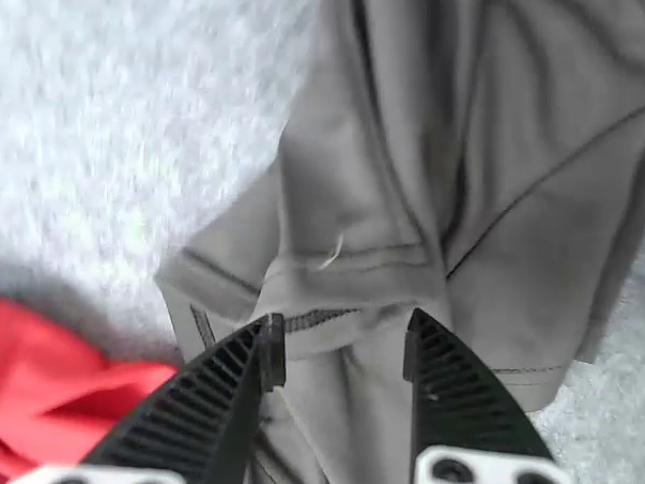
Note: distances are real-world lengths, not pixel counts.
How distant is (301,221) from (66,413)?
0.15 metres

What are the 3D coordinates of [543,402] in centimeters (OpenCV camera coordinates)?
(9.0, 6.5, 19.8)

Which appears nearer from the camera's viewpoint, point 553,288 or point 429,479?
point 429,479

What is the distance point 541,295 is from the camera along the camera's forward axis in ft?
0.64

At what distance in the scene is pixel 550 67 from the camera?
0.18 metres

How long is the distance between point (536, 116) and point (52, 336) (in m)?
0.24

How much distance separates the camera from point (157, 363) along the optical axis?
0.24 meters

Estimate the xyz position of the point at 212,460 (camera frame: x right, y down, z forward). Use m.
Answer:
(-0.019, 0.037, 0.081)

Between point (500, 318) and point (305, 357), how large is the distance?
0.08m

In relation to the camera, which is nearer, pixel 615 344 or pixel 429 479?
pixel 429 479

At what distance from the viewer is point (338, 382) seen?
0.723 feet

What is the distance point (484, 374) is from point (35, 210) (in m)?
0.23

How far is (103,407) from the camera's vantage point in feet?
0.78

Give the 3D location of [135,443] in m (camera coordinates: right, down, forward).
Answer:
(-0.033, 0.035, 0.084)

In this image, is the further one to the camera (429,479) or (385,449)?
(385,449)

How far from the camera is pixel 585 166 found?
183 mm

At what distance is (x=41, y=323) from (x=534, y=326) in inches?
9.08

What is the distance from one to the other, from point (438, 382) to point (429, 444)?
0.67 inches

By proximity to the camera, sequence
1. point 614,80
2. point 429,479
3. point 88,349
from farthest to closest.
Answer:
1. point 88,349
2. point 614,80
3. point 429,479

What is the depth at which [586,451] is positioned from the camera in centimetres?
21.7

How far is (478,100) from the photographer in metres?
0.19

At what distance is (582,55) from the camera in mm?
176

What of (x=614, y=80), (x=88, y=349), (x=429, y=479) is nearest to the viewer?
(x=429, y=479)
